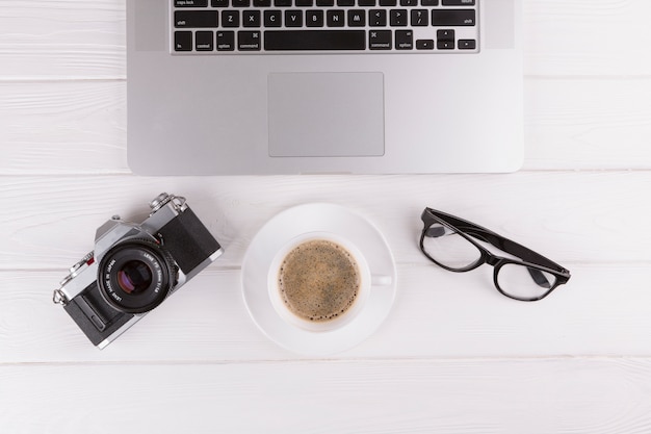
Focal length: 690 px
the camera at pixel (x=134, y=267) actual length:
14.1 centimetres.
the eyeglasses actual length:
13.6 centimetres.
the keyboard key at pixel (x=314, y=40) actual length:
8.7 centimetres.
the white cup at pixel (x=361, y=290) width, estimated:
8.7 centimetres.
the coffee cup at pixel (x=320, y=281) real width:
9.0 centimetres.
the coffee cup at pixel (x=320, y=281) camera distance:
63.6 centimetres.
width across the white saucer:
13.7 centimetres.
